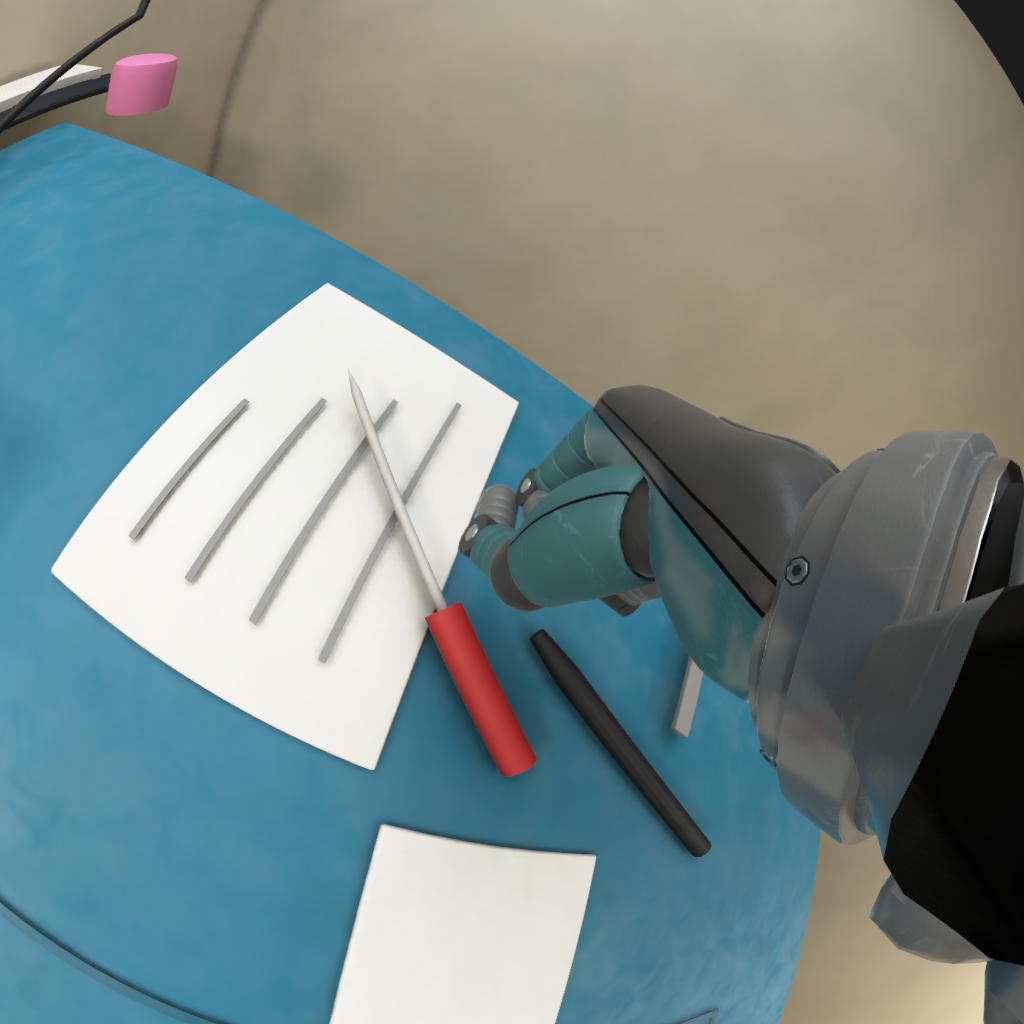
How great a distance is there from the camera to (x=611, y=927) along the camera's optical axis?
0.581ft

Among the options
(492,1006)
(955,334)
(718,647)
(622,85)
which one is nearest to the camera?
(718,647)

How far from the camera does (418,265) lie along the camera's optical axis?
1.03 meters

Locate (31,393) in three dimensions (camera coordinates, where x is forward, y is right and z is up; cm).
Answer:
(13.2, -27.2, 6.7)

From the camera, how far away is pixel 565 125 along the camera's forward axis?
0.68 metres

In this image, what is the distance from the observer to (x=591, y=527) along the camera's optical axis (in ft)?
0.30

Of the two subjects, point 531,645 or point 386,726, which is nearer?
point 386,726

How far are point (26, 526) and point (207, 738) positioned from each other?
0.14m

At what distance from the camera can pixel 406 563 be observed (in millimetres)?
224

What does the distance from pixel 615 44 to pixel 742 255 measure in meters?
0.56

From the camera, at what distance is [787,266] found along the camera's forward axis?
76.8 cm

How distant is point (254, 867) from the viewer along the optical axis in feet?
0.39

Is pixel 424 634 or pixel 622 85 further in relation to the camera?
pixel 622 85

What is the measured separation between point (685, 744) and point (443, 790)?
188 millimetres

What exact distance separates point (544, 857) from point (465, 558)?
0.18 meters

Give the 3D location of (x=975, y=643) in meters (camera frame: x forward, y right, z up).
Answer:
(0.018, 0.034, -0.010)

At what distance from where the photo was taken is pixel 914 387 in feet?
2.72

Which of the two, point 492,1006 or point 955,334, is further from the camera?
point 955,334

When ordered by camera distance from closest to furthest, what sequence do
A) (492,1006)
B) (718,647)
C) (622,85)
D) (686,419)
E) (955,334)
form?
(718,647) → (686,419) → (492,1006) → (622,85) → (955,334)

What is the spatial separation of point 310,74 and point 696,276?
43.99 inches

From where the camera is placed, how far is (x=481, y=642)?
0.756ft

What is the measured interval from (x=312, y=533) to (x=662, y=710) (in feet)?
0.83

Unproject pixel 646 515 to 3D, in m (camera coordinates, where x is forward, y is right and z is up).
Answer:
(0.085, 0.027, -0.001)
